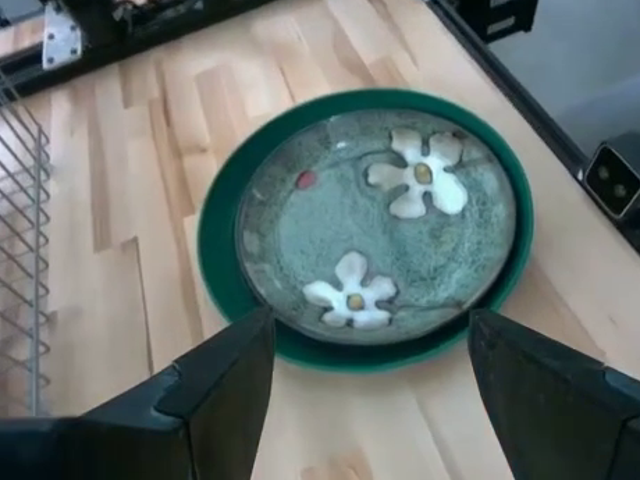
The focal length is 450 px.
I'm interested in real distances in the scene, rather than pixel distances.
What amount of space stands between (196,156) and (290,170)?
11.9 centimetres

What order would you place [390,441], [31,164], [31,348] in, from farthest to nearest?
1. [31,164]
2. [31,348]
3. [390,441]

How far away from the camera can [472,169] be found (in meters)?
0.350

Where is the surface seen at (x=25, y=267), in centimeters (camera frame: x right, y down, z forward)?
(-27.3, 2.6, 42.2)

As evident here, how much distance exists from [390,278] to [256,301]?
3.85 inches

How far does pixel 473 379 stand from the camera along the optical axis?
295 mm

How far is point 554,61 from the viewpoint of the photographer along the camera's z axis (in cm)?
152.6

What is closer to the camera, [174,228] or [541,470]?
[541,470]

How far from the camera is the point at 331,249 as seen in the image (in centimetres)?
34.8

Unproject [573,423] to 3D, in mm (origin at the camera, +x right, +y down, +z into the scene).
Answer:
(38, 28, 66)

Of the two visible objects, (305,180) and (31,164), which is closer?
(305,180)

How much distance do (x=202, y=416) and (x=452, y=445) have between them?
0.259 metres

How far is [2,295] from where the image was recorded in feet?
1.350

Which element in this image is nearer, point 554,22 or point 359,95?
point 359,95

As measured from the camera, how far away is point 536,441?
7.6cm

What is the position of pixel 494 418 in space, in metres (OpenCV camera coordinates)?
(0.036, 0.037, 0.092)

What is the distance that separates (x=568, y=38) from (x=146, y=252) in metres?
1.719

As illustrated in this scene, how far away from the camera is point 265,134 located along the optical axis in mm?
390

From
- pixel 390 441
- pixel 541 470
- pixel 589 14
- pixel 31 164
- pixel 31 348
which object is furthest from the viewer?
pixel 589 14

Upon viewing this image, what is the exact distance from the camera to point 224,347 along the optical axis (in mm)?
82

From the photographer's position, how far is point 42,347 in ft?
1.230

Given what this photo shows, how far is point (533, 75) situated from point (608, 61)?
0.813ft

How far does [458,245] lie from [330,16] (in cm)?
34.6
